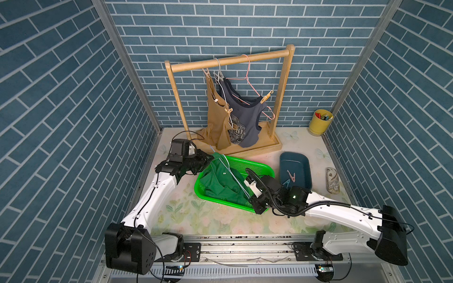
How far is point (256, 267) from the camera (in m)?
0.722
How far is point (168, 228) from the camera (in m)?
0.815
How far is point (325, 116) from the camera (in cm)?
115.1
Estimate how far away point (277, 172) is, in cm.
101.1
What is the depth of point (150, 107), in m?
1.105
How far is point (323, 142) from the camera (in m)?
1.173
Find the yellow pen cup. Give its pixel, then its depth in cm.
(321, 118), 115.6 cm
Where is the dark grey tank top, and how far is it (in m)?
(244, 127), 1.001 m
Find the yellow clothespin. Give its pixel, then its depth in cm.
(264, 99), 77.1 cm
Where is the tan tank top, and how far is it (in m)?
(219, 132), 0.944 m
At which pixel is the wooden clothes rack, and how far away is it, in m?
(273, 142), 1.156 m
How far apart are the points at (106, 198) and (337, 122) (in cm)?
133.5
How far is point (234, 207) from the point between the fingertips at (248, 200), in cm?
7.3
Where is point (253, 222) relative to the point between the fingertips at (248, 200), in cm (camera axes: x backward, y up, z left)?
-6.9, -13.2, -3.2
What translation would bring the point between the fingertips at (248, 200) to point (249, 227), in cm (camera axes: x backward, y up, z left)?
-5.6, -14.6, -1.1
